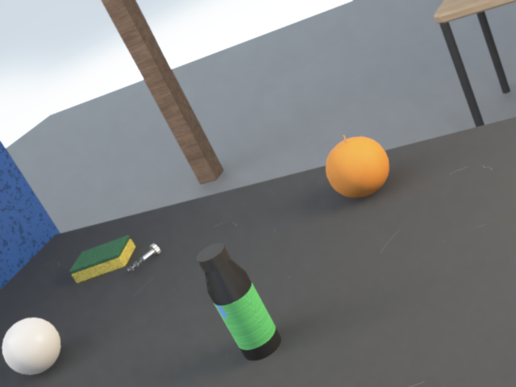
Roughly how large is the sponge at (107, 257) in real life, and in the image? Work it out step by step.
Actual size ≈ 10.4 cm
Opposite edges: (69, 271), (134, 248)
Apparent size = sqrt((134 - 69)^2 + (271 - 248)^2) = 69 px
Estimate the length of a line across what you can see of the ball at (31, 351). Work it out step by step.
Actual size ≈ 6.8 cm
Opposite edges: (31, 318), (31, 374)
Apparent size = 374 - 318 = 56 px
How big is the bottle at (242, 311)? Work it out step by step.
Actual size ≈ 12.6 cm
Opposite edges: (207, 246), (267, 356)
Apparent size = sqrt((267 - 207)^2 + (356 - 246)^2) = 125 px
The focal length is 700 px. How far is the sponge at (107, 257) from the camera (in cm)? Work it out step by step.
Depth = focal length * actual size / apparent size = 700 * 10.4 / 69 = 105.5 cm
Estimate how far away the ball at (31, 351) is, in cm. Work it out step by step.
Depth = focal length * actual size / apparent size = 700 * 6.8 / 56 = 85.0 cm
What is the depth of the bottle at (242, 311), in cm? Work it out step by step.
Depth = focal length * actual size / apparent size = 700 * 12.6 / 125 = 70.6 cm
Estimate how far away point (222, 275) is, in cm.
67.1
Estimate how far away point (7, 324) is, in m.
1.067
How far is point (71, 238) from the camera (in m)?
1.289
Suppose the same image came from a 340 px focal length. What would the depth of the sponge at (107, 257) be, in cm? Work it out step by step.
Depth = focal length * actual size / apparent size = 340 * 10.4 / 69 = 51.2 cm
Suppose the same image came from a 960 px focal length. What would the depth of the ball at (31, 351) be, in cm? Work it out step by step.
Depth = focal length * actual size / apparent size = 960 * 6.8 / 56 = 116.6 cm
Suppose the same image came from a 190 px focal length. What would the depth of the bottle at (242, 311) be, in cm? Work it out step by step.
Depth = focal length * actual size / apparent size = 190 * 12.6 / 125 = 19.2 cm
